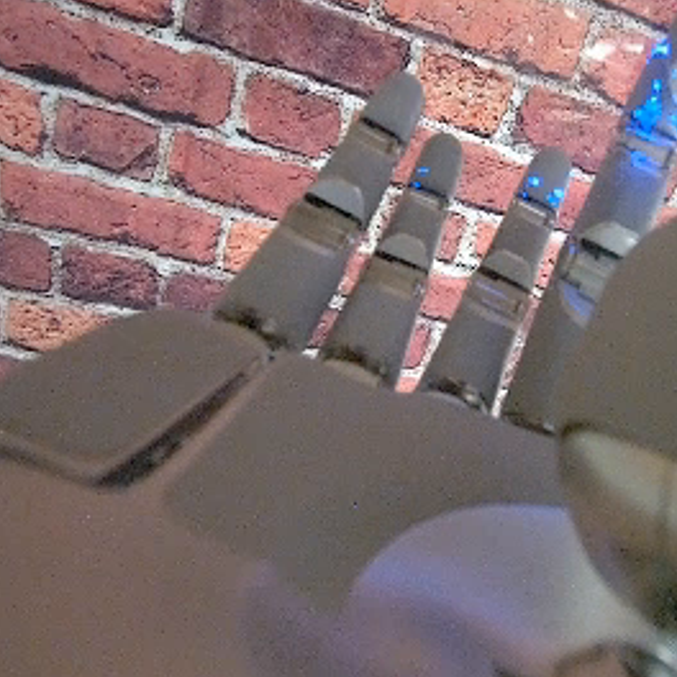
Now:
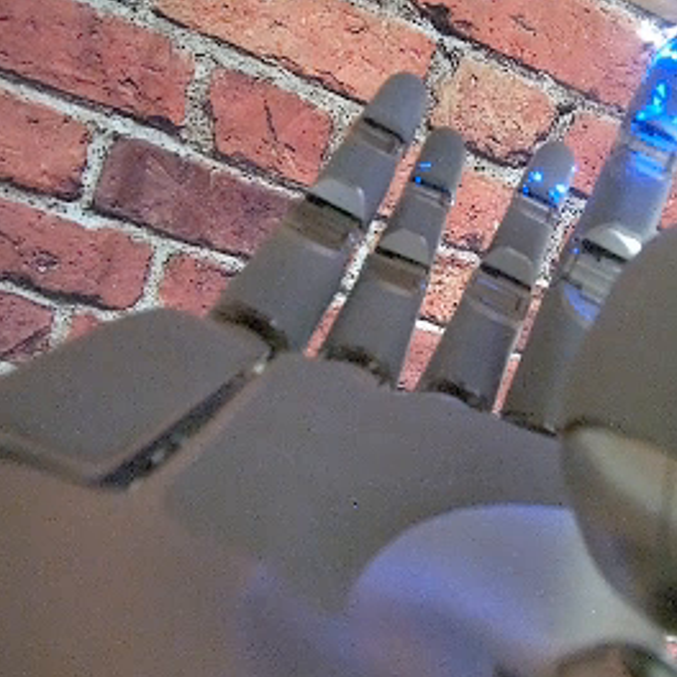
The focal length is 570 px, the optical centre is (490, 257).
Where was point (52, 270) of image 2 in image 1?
[155, 92]
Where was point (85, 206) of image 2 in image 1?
[177, 31]
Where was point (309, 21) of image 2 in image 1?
out of view
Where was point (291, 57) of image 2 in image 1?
out of view
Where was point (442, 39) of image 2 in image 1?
out of view
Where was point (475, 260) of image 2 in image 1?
[513, 73]
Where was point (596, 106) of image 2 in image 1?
out of view
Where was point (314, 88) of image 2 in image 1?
out of view
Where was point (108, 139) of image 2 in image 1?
out of view
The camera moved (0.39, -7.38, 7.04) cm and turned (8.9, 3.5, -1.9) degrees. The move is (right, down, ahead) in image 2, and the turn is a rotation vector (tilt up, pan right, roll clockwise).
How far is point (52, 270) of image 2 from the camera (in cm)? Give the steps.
In image 1: (155, 92)
Lens distortion: small, but non-square pixels can throw off triangulation
Estimated depth ≈ 42.0 cm
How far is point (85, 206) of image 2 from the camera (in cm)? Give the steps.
In image 1: (177, 31)
Lens distortion: small, but non-square pixels can throw off triangulation
Estimated depth ≈ 40.8 cm
